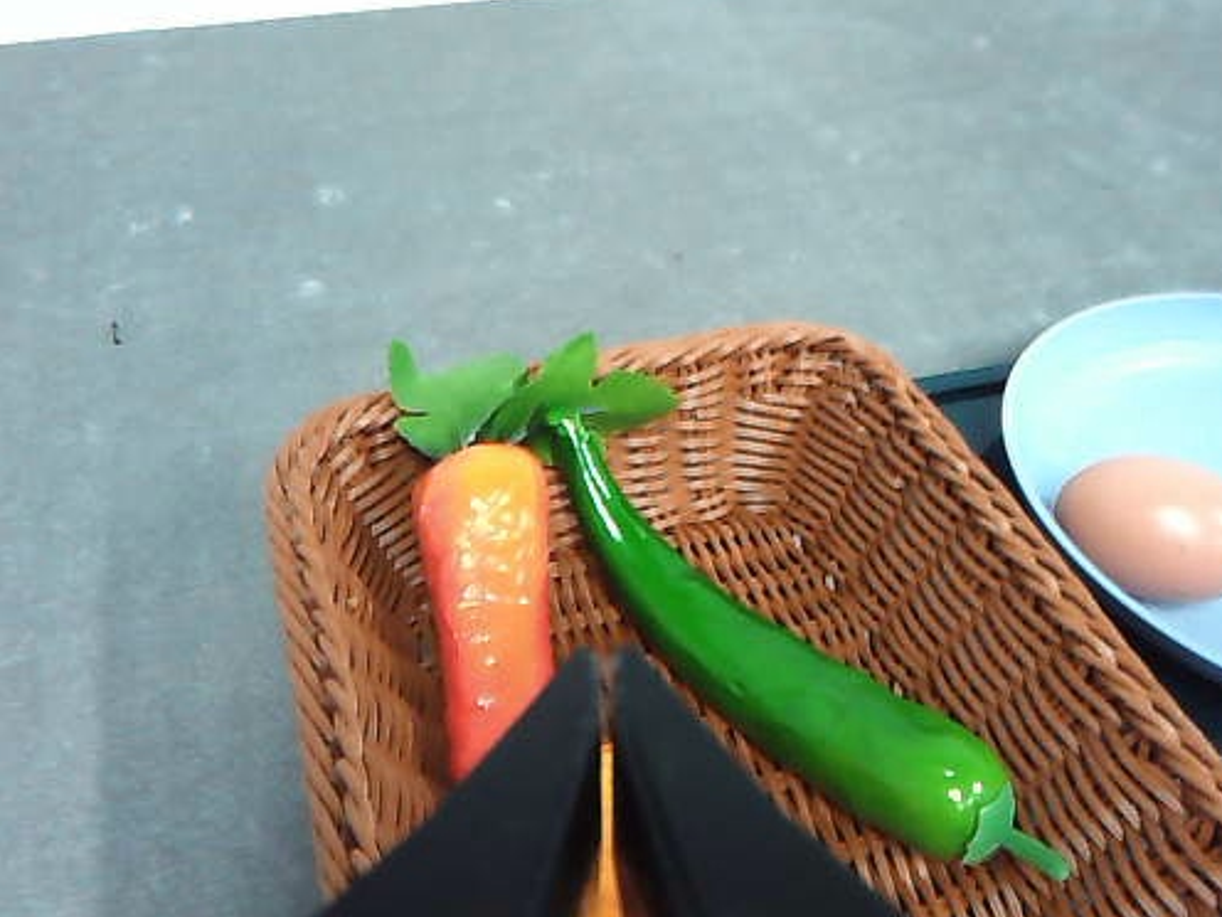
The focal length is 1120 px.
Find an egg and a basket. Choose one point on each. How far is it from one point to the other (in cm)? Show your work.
Egg: at (1166, 528), depth ≈ 35.5 cm
Basket: at (804, 474), depth ≈ 37.1 cm
Gap in the image plane ≈ 11.3 cm
Depth gap = 37.1 - 35.5 = 1.6 cm
Distance = sqrt(gap in the image plane^2 + depth gap^2) = sqrt(11.3^2 + 1.6^2) = 11.4 cm
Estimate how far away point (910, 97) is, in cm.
62.9
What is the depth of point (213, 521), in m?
0.381
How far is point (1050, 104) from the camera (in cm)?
62.7
